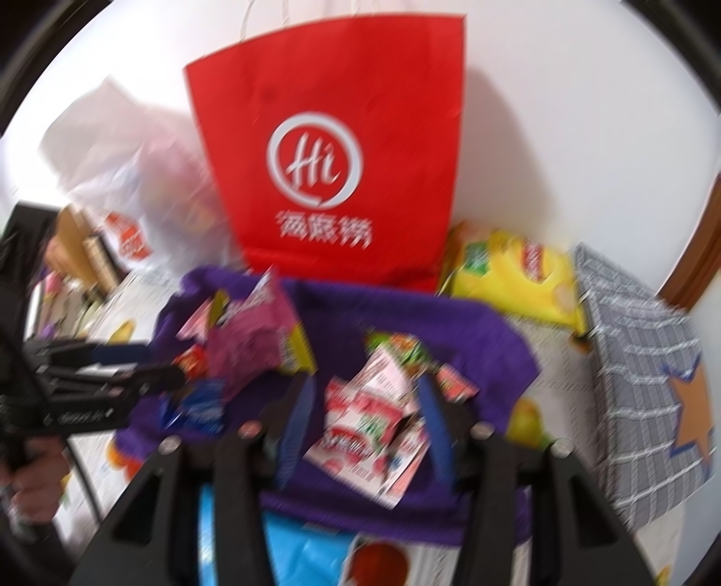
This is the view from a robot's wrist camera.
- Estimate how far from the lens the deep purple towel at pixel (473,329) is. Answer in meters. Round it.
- 0.25 m
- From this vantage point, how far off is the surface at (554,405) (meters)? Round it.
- 0.21 m
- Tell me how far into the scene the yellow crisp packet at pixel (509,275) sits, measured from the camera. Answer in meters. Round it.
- 0.27 m
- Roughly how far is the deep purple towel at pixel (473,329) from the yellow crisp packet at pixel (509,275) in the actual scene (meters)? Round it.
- 0.08 m
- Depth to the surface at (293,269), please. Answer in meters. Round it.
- 0.30 m
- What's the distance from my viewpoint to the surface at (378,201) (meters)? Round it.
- 0.21 m
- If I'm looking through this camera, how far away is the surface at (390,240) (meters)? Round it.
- 0.24 m
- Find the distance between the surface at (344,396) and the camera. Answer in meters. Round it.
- 0.19 m
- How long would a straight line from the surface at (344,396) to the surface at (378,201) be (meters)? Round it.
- 0.15 m
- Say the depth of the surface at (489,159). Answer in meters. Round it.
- 0.26 m
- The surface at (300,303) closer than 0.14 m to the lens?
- no
